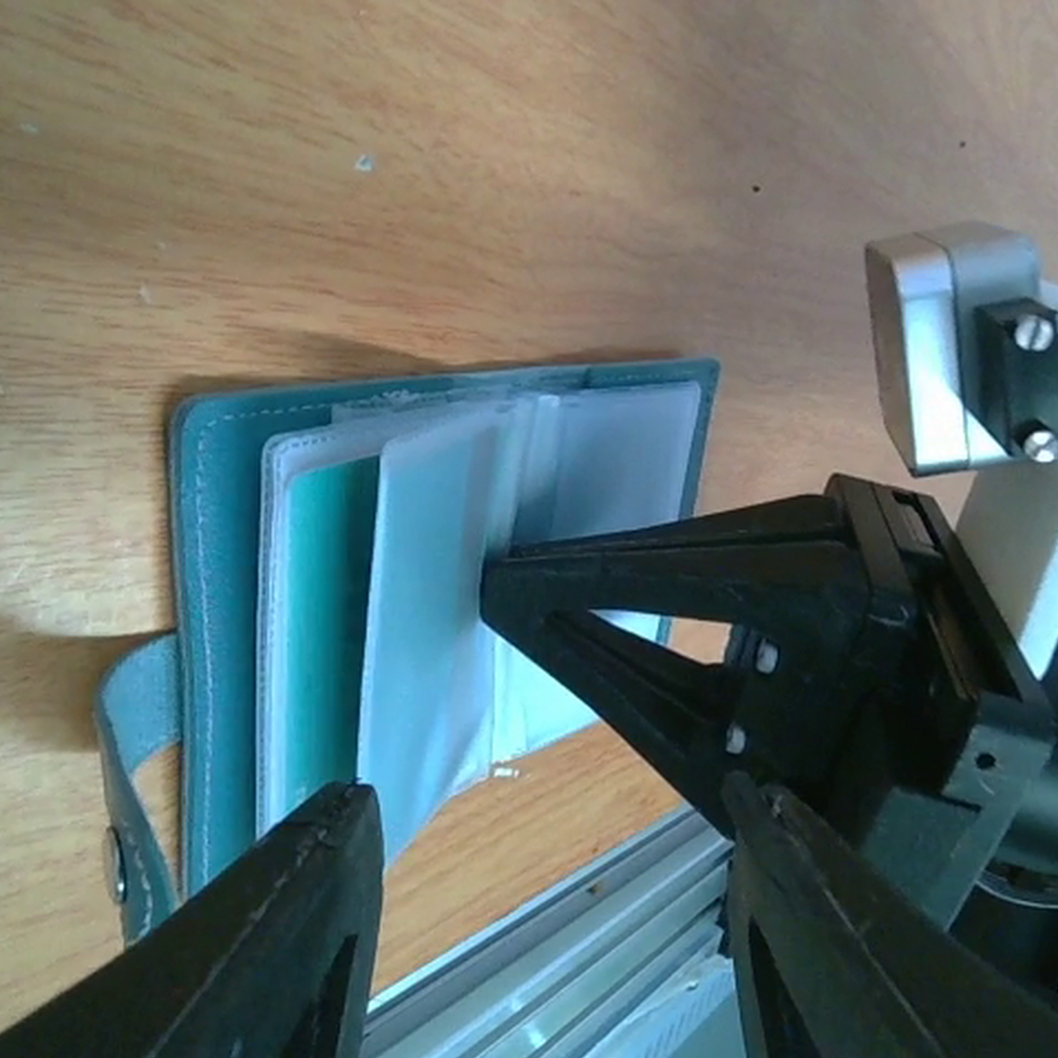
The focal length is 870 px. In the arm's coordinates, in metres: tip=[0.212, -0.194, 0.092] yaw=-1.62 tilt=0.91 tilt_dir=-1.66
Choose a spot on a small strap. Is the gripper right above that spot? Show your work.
Small strap: pixel (138, 705)
Spot straight below the gripper: (171, 588)
Offset right in the image ≈ -0.010 m
Offset up in the image ≈ -0.020 m
Image right, in the arm's axes = (cos(yaw), sin(yaw)) = (cos(-1.62), sin(-1.62)) = (-0.049, -0.999)
Image up, in the arm's axes = (-sin(yaw), cos(yaw)) = (0.999, -0.049)
Move = offset right * image right + offset up * image up = -0.010 * (-0.049, -0.999) + (-0.020) * (0.999, -0.049) = (-0.019, 0.011) m
Goal = tip + move = (0.212, -0.194) + (-0.019, 0.011) = (0.193, -0.183) m
Length of the move = sqrt((-0.019)^2 + 0.011^2) = 0.022 m
Lined up (within 0.02 m)? 0.022 >= 0.02, so no
